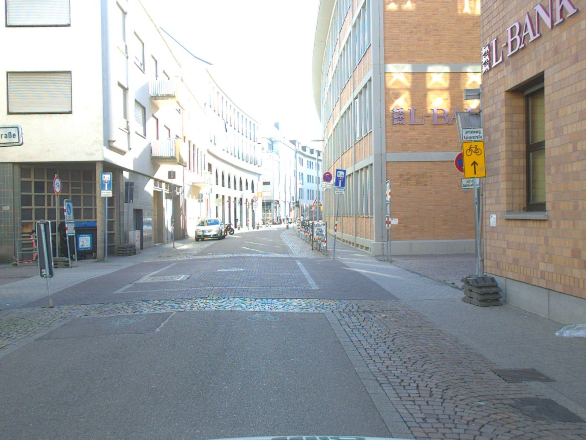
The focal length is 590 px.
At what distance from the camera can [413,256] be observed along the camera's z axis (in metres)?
21.5

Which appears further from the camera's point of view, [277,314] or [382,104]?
[382,104]

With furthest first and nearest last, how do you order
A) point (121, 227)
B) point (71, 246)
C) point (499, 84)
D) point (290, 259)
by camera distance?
point (121, 227), point (71, 246), point (290, 259), point (499, 84)

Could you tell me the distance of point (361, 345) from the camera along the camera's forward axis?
286 inches

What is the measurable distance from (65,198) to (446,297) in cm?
1746

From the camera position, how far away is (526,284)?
977 cm

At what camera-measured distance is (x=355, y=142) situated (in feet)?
90.7

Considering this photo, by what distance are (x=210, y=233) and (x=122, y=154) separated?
14785 mm

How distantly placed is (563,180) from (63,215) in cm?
2010

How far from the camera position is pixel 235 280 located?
13.9 metres

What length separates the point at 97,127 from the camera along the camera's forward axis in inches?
871

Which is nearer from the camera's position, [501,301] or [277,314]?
[277,314]

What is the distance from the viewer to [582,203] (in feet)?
26.1

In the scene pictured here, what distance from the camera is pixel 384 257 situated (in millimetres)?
21180

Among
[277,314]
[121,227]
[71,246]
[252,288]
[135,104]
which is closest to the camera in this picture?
[277,314]

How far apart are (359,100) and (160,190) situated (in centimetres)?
1370

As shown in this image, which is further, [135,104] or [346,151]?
[346,151]

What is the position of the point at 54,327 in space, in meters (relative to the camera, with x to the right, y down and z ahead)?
(-3.52, 1.52, 8.72)

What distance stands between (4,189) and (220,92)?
4724 centimetres

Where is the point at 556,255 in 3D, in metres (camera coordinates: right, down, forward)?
(3.87, 0.49, 8.71)

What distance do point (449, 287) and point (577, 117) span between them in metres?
5.56

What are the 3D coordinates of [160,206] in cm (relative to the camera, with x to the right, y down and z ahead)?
(-779, -75, 3481)

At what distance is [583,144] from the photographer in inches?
310
